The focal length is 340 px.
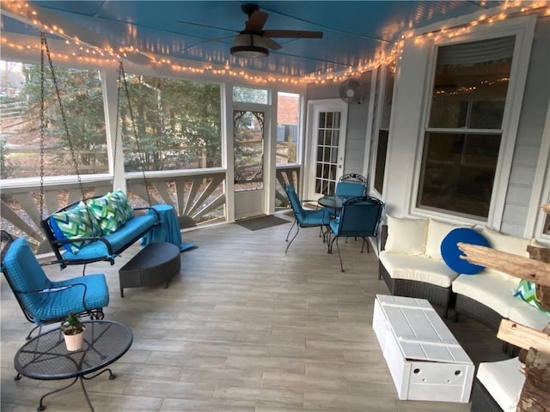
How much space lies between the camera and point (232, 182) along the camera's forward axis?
6098 millimetres

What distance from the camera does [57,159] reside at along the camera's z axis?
4441 mm

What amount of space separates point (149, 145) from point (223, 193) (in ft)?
4.98

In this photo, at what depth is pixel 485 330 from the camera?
3.01 metres

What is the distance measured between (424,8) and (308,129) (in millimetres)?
3841

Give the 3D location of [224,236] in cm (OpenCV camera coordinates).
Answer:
(-81, 49, 545)

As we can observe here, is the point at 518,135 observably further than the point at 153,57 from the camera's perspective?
No

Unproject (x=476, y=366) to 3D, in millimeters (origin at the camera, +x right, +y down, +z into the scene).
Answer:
(1515, 1212, 2547)

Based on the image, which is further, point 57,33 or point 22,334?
point 57,33

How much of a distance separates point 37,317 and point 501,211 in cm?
411

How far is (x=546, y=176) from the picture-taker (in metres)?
2.99

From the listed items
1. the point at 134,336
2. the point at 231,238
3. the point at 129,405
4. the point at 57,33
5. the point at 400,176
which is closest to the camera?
the point at 129,405

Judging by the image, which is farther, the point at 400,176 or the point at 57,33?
the point at 400,176

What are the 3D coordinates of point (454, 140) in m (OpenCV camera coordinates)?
(2.00, -0.73, 3.77)

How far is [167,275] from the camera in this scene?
3633 millimetres

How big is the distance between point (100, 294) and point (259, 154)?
4250 mm

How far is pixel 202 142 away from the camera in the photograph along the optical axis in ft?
18.7

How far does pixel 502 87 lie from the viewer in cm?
328

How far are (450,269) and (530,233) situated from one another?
788mm

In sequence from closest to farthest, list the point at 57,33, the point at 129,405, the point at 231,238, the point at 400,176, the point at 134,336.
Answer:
the point at 129,405 < the point at 134,336 < the point at 57,33 < the point at 400,176 < the point at 231,238

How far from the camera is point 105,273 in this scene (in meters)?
4.04

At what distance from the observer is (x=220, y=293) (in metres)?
3.60

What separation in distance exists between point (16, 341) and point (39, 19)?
290 cm
